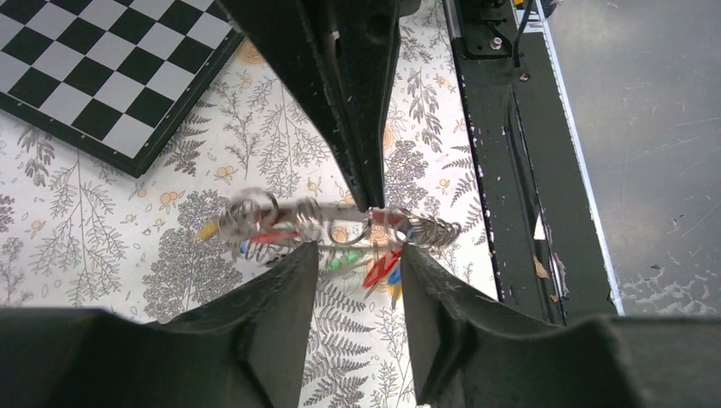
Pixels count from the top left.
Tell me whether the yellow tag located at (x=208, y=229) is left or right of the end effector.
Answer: left
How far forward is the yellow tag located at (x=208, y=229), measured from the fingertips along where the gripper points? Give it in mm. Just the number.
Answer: 132
